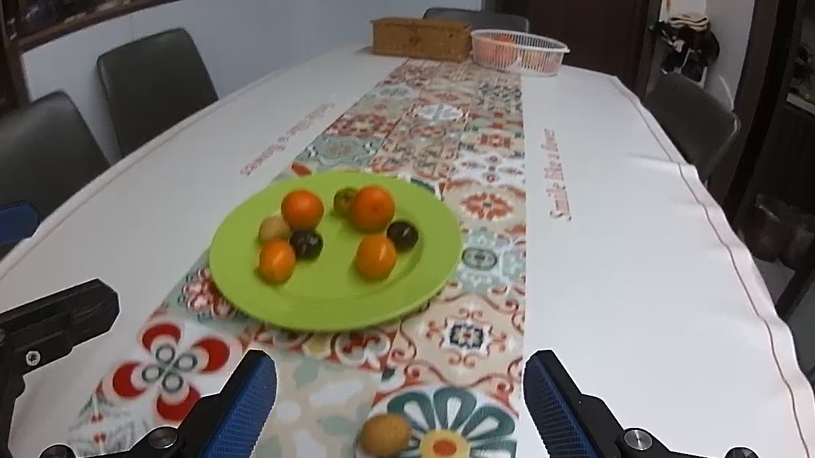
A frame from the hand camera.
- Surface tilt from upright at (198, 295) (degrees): 90
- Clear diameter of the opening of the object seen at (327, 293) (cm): 20
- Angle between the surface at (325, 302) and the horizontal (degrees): 20
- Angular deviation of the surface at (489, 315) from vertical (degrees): 89
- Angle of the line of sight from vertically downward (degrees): 54
